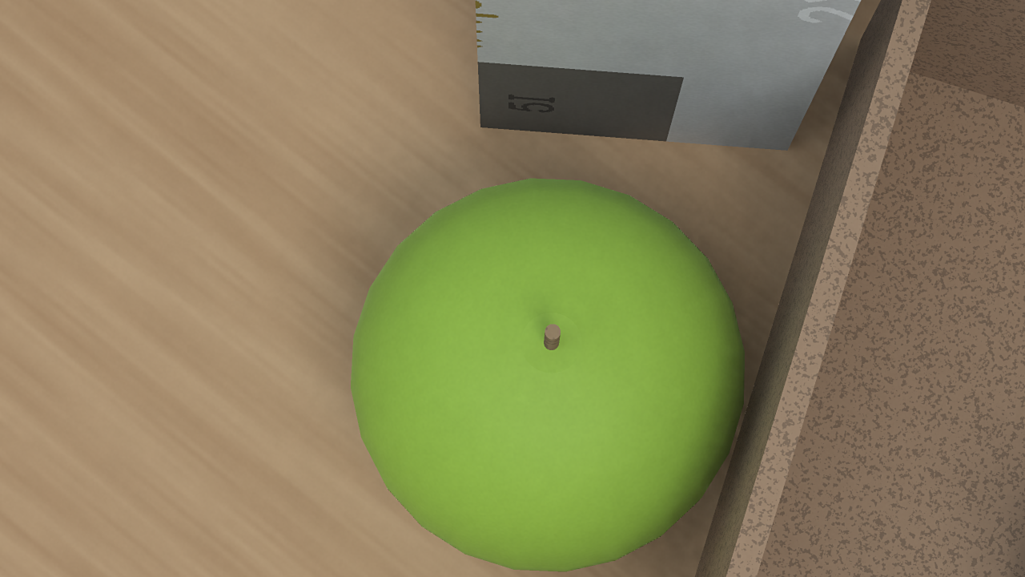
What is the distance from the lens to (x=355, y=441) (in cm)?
41.8

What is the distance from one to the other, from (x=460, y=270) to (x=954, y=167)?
115 millimetres

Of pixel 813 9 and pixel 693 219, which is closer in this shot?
pixel 813 9

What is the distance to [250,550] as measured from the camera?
0.414 m

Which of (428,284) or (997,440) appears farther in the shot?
(997,440)

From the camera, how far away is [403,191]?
1.402ft

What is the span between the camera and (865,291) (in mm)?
421

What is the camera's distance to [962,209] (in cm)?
42.4

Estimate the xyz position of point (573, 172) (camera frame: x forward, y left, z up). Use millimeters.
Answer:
(428, -12, 23)

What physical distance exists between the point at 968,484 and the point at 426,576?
104 mm

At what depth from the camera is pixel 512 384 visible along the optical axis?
1.169 ft

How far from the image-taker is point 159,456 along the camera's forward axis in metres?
0.417

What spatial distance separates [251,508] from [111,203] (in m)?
0.066

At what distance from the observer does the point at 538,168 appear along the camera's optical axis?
16.86 inches

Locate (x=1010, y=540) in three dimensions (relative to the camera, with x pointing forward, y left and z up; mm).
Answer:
(411, -94, -47)

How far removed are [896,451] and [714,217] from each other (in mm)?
57

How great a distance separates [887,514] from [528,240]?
9.7cm

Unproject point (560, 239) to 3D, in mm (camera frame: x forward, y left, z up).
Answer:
(364, -8, 8)

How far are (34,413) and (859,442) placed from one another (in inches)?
6.19

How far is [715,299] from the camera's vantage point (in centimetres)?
37.3
